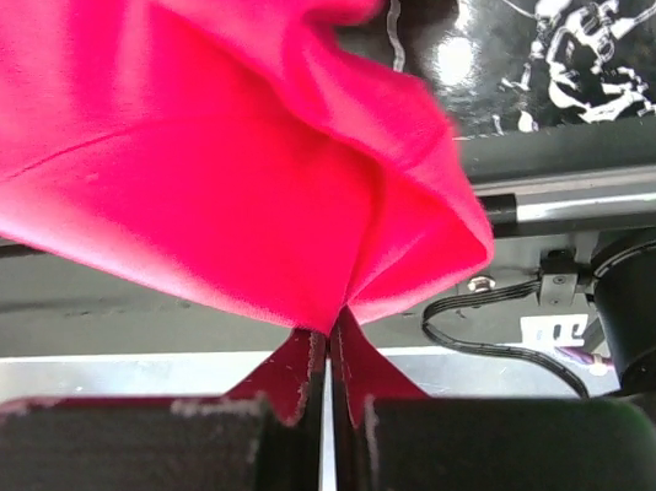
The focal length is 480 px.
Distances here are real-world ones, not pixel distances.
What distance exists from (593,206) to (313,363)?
19.6cm

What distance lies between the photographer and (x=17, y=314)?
375 mm

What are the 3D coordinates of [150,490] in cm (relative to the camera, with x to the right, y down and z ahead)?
(-1.1, 1.6, 3.1)

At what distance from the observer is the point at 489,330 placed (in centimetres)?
30.7

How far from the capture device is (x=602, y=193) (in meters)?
0.230

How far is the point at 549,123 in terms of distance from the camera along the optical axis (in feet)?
0.668

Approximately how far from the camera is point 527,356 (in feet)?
1.037

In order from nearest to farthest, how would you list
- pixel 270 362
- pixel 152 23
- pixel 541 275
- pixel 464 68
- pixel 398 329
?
pixel 270 362 → pixel 152 23 → pixel 464 68 → pixel 541 275 → pixel 398 329

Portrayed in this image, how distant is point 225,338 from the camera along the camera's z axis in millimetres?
358

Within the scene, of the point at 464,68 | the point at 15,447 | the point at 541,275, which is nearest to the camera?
the point at 15,447

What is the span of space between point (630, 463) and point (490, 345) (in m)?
0.303

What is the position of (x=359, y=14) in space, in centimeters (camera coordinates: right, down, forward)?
(1.1, -8.5, 17.6)

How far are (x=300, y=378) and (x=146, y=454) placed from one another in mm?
57

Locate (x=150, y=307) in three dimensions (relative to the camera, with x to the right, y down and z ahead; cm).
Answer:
(-12.6, 4.4, 34.3)

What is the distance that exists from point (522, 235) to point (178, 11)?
0.185 metres

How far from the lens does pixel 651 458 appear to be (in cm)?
3.1

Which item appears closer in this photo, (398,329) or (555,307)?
(555,307)

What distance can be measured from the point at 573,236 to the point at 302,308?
0.173m

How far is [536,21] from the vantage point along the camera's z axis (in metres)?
0.175

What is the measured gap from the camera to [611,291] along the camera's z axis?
0.762 feet

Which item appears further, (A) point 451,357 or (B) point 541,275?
(A) point 451,357

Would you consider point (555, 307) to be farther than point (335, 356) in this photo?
Yes

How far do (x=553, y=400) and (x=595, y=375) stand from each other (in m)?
0.351
